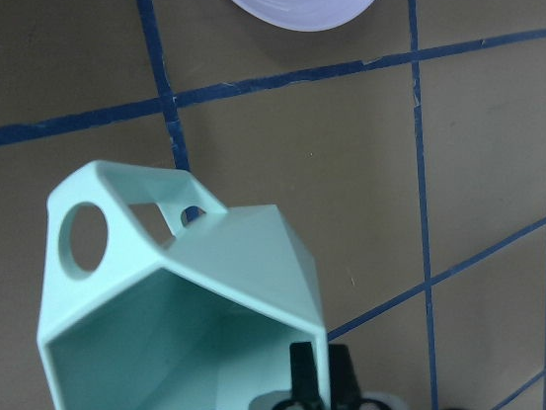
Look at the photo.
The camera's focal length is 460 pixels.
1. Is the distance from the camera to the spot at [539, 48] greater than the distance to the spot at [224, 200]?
Yes.
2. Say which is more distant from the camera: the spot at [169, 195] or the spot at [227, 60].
The spot at [227, 60].
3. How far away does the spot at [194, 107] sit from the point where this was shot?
325 mm.
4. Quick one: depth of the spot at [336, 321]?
436 mm.
